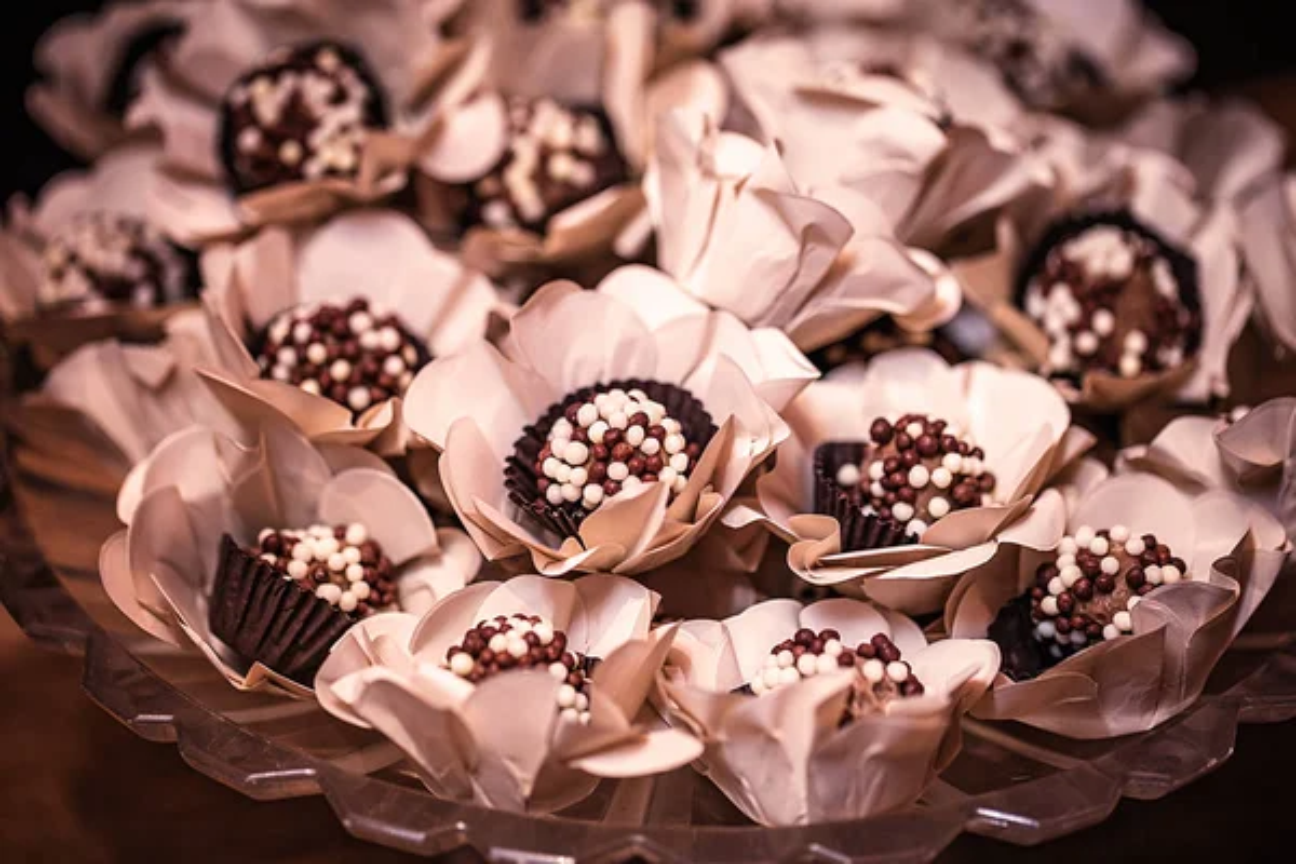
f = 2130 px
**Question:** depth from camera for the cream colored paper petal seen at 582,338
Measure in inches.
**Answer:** 16.0 in

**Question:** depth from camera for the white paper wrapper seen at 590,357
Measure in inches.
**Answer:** 16.1 in

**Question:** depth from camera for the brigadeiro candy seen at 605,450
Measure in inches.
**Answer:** 15.3 in

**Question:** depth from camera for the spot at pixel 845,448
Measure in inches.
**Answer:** 16.2 in

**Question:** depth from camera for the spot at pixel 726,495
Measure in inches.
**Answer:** 15.2 in

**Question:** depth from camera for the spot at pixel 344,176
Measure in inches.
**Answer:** 18.3 in

